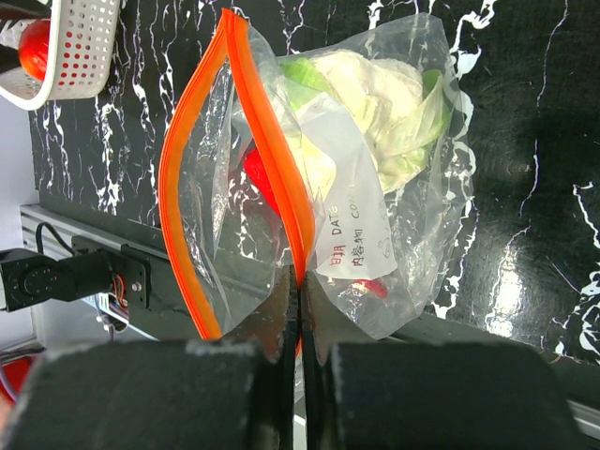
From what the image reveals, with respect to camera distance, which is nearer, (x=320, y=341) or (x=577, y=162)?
(x=320, y=341)

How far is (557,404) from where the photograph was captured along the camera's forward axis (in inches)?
1.22

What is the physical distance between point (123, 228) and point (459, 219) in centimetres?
46.6

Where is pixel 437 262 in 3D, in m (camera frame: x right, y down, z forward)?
(0.109, 0.027, 0.300)

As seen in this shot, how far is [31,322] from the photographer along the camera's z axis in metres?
0.766

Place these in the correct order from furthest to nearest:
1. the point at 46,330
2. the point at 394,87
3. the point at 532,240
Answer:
the point at 46,330 > the point at 532,240 > the point at 394,87

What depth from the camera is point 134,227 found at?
525 millimetres

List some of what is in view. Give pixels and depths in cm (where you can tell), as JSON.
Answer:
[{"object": "white written label", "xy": [352, 235]}, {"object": "pale green cabbage", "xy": [366, 94], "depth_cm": 23.3}]

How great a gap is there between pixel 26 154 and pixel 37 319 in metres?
0.339

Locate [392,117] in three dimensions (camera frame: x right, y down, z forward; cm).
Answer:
(5.8, -7.3, 24.0)

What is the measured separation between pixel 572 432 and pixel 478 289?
0.932 feet

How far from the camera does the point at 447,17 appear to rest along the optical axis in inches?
10.57

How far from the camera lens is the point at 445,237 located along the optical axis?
29.4 cm

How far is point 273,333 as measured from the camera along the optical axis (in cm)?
8.4

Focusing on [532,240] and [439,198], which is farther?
[439,198]

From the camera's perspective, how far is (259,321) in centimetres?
9.2

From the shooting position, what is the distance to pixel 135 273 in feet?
1.709

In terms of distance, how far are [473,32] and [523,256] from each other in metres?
0.166
